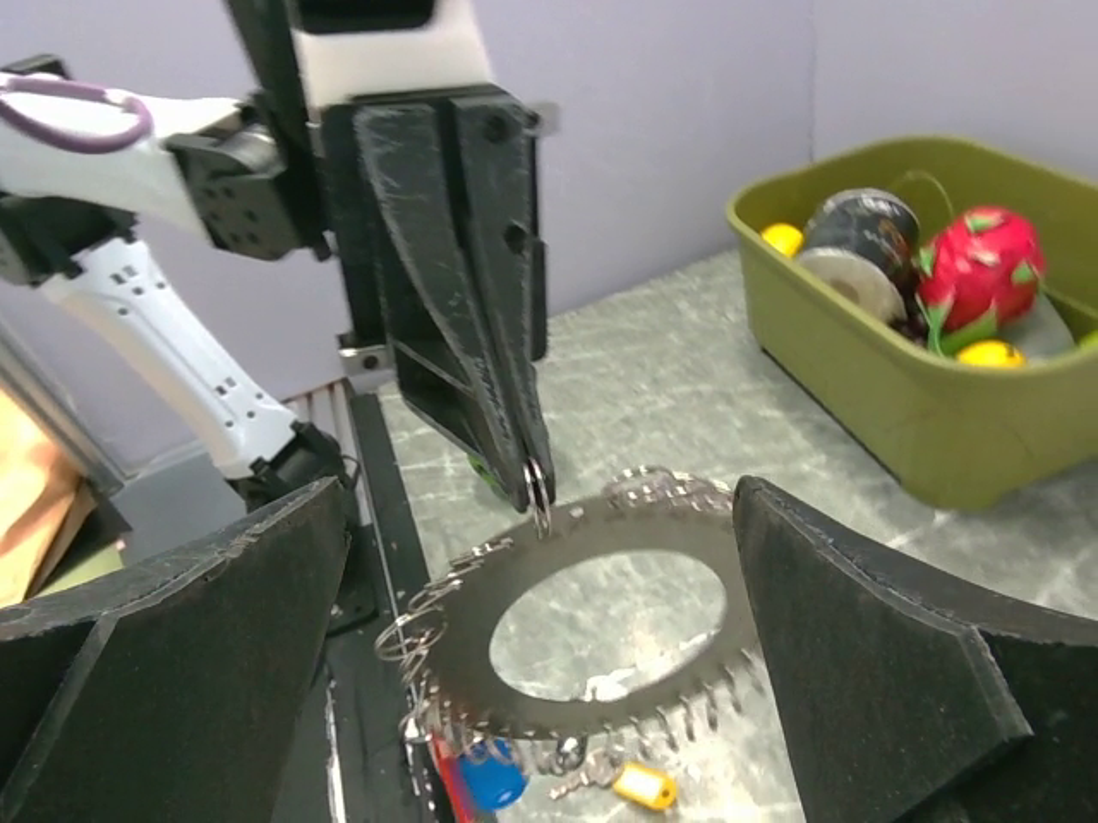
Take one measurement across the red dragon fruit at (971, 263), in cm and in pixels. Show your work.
True span ≈ 9.7 cm
Edges: (954, 224), (999, 328)
Apparent span = sqrt((999 - 954)^2 + (328 - 224)^2) = 113 px
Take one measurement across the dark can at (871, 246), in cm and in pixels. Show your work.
True span ≈ 10.8 cm
Edges: (817, 210), (914, 275)
Apparent span = sqrt((914 - 817)^2 + (275 - 210)^2) = 117 px
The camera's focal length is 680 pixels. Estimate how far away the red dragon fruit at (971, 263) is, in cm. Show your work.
Depth = focal length * true span / apparent span = 680 * 9.7 / 113 = 58.4 cm
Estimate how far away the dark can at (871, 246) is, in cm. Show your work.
Depth = focal length * true span / apparent span = 680 * 10.8 / 117 = 62.8 cm
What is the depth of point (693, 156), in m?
0.898
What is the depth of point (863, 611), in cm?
8.6
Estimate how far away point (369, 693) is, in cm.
53.9
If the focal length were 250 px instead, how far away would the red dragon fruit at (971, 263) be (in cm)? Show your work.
Depth = focal length * true span / apparent span = 250 * 9.7 / 113 = 21.5 cm
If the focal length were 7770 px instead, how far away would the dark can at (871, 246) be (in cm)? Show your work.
Depth = focal length * true span / apparent span = 7770 * 10.8 / 117 = 717.2 cm
